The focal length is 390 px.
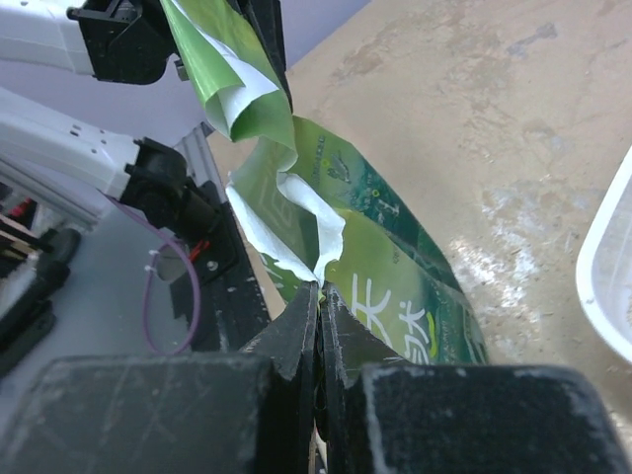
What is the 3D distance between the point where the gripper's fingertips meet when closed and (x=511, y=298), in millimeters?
236

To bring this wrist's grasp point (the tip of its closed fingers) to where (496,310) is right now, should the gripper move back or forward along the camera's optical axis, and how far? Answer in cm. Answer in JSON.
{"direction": "forward", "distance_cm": 17.4}

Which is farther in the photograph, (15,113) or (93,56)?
(15,113)

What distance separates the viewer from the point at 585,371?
10.72 inches

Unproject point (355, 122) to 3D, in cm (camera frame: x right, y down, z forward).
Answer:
(4.5, -16.7, 54.1)

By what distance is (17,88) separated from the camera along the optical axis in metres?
0.619

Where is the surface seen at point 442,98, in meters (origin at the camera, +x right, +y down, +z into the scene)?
(0.148, -0.180, 0.480)

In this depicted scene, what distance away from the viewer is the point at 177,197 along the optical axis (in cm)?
48.8

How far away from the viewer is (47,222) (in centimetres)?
104.1

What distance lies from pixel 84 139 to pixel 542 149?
484 millimetres

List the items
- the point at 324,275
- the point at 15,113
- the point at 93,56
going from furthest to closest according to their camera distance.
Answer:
the point at 15,113 → the point at 93,56 → the point at 324,275

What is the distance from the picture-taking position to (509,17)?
19.42 inches

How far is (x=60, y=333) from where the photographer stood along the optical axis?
637 mm

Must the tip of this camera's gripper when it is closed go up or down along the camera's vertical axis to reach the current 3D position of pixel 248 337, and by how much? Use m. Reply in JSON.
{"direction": "down", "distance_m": 0.089}

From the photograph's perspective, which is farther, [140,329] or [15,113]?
[140,329]

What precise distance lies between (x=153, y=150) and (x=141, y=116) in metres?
0.304

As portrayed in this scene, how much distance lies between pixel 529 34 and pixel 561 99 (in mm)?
123

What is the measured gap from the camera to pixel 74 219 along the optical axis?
30.09 inches

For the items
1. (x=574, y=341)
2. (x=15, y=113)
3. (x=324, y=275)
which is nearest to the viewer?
(x=324, y=275)

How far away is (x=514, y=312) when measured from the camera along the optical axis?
31.6 centimetres

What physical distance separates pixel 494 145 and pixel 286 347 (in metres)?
0.393

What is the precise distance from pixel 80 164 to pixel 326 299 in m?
0.427

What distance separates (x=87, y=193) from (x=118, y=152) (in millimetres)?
391

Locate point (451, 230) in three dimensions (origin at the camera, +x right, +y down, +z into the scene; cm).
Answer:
(12.6, -1.2, 38.2)

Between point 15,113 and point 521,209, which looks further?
point 15,113

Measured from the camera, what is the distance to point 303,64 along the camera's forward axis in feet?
2.302

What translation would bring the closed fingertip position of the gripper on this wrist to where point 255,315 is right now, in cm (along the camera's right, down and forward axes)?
(-7.8, 6.6, 30.3)
